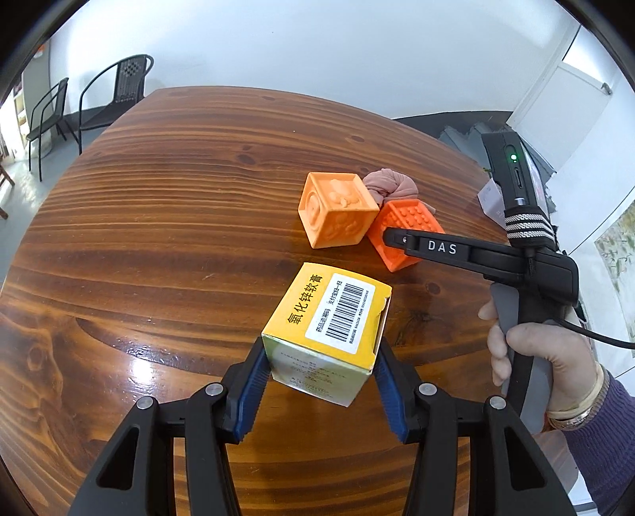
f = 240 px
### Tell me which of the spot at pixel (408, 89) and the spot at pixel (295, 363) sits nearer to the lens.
The spot at pixel (295, 363).

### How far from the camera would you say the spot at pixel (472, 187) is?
46.1 centimeters.

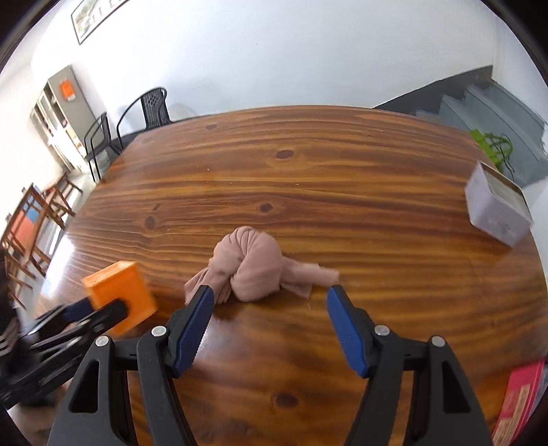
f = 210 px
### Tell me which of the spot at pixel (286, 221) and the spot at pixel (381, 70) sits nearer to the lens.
The spot at pixel (286, 221).

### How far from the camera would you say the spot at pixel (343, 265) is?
18.1 centimeters.

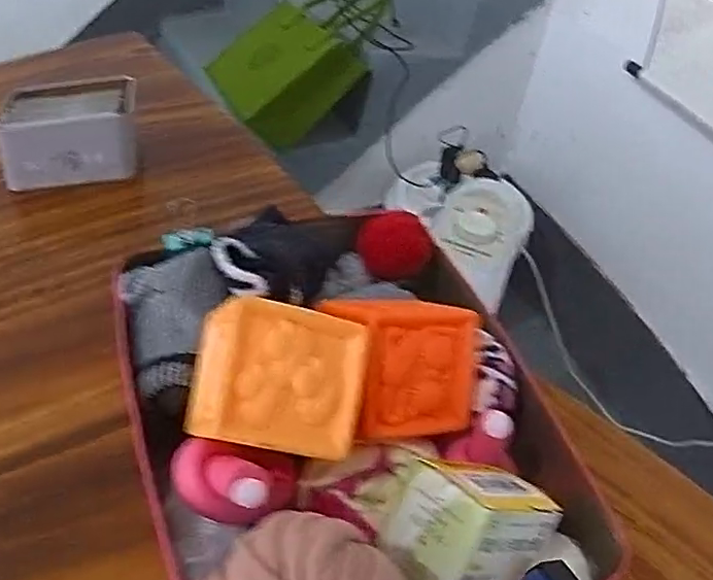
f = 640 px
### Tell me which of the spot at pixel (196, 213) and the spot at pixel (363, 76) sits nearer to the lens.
The spot at pixel (196, 213).

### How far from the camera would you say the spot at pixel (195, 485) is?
22.1 centimeters.

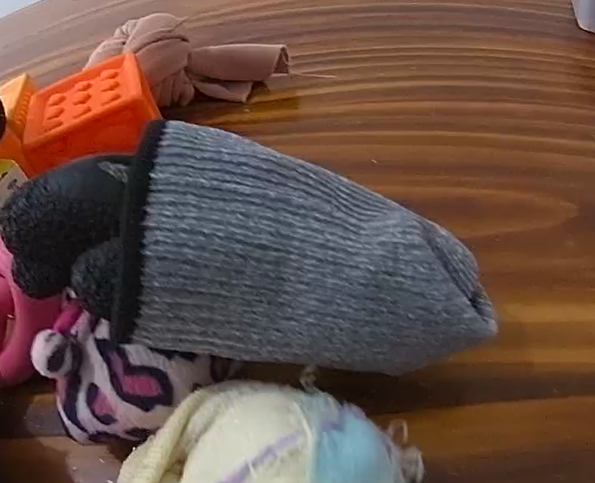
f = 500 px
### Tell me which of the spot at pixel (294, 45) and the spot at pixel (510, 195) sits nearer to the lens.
The spot at pixel (510, 195).

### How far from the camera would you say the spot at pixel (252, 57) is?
24.3 centimeters.

